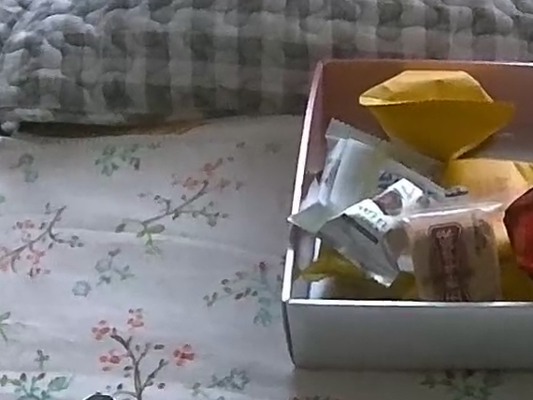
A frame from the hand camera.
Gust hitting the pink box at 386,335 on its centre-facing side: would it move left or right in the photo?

right

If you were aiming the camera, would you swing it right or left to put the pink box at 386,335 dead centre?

right

